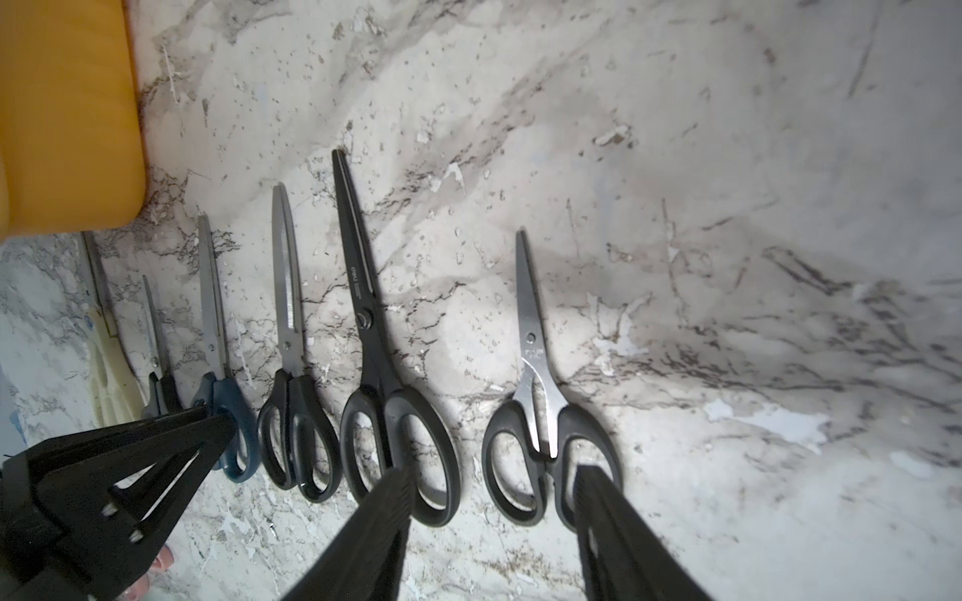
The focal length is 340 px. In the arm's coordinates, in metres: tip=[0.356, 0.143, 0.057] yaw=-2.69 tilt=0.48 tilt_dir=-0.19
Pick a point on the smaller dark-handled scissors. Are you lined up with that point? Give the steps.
Smaller dark-handled scissors: pixel (572, 424)
Where the gripper would land: (531, 408)
Error right in the image ≈ 0.017 m
Error up in the image ≈ -0.001 m
Image right, in the arm's axes = (cos(yaw), sin(yaw)) = (cos(-2.69), sin(-2.69)) = (-0.900, -0.436)
Image up, in the arm's axes = (-sin(yaw), cos(yaw)) = (0.436, -0.900)
Move = error right × image right + error up × image up = 0.017 × (-0.900, -0.436) + (-0.001) × (0.436, -0.900) = (-0.016, -0.007) m
Target = tip + move = (0.356, 0.143) + (-0.016, -0.007) = (0.340, 0.136) m
Length of the move = √((-0.016)² + (-0.007)²) = 0.017 m
Lined up (within 0.02 m)? 0.017 < 0.02, so yes
